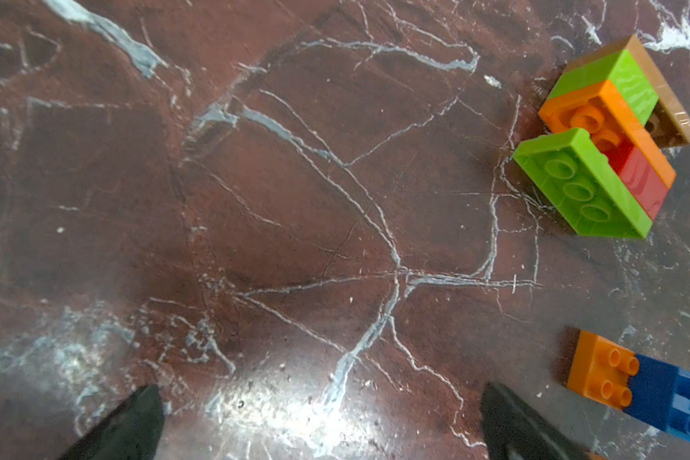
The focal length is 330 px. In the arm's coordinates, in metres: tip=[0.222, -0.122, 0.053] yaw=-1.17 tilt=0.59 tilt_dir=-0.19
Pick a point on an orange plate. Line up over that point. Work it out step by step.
Orange plate: pixel (592, 108)
Spot straight below the gripper: (282, 344)
Offset right in the picture ≈ 0.146 m
Offset up in the picture ≈ 0.097 m
Picture right, in the arm's axes = (cos(yaw), sin(yaw)) = (cos(-1.17), sin(-1.17)) = (0.390, -0.921)
Picture up, in the arm's axes = (-sin(yaw), cos(yaw)) = (0.921, 0.390)
Move = offset right * picture right + offset up * picture up = 0.146 * (0.390, -0.921) + 0.097 * (0.921, 0.390) = (0.146, -0.097) m
New position = tip + move = (0.222, -0.122) + (0.146, -0.097) = (0.368, -0.219) m
Length of the move = sqrt(0.146^2 + (-0.097)^2) = 0.175 m
Lined up to begin with (within 0.02 m)? 0.175 >= 0.02, so no
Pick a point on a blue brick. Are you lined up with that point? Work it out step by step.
Blue brick: pixel (677, 400)
Spot straight below the gripper: (282, 344)
Offset right in the picture ≈ 0.199 m
Offset up in the picture ≈ -0.041 m
Picture right, in the arm's axes = (cos(yaw), sin(yaw)) = (cos(-1.17), sin(-1.17)) = (0.390, -0.921)
Picture up, in the arm's axes = (-sin(yaw), cos(yaw)) = (0.921, 0.390)
Move = offset right * picture right + offset up * picture up = 0.199 * (0.390, -0.921) + (-0.041) * (0.921, 0.390) = (0.040, -0.199) m
New position = tip + move = (0.222, -0.122) + (0.040, -0.199) = (0.262, -0.321) m
Length of the move = sqrt(0.040^2 + (-0.199)^2) = 0.203 m
Lined up (within 0.02 m)? 0.203 >= 0.02, so no
